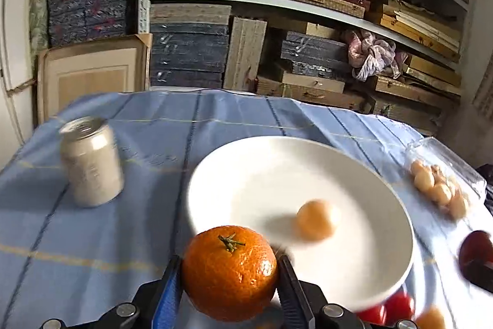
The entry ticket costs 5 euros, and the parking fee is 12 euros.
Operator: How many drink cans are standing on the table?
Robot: There is one drink can on the table.
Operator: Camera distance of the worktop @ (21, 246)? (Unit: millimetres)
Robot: 215 millimetres
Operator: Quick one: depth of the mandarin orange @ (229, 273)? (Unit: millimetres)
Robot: 101 millimetres
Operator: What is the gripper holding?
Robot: The gripper is holding an orange citrus fruit that looks like a mandarin.
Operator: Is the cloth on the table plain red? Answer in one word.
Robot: No
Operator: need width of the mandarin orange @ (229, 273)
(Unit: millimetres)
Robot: 43 millimetres
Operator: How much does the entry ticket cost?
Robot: 5 euros
